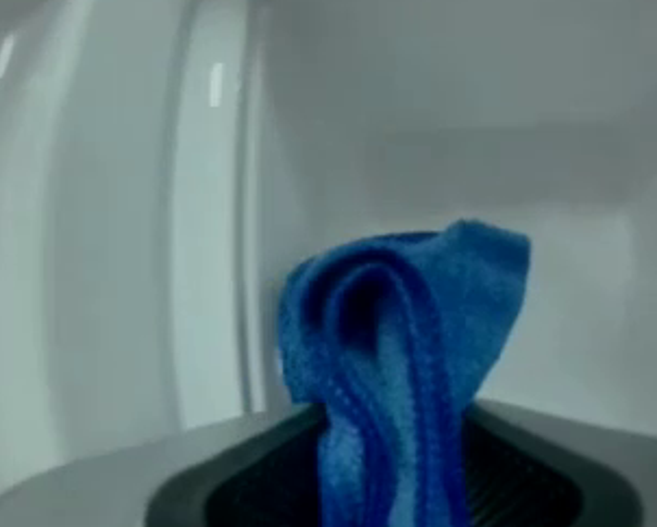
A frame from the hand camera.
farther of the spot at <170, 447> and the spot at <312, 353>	The spot at <312, 353>
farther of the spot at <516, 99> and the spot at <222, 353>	The spot at <516, 99>
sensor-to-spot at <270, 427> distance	0.092 metres
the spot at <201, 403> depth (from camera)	0.105 metres
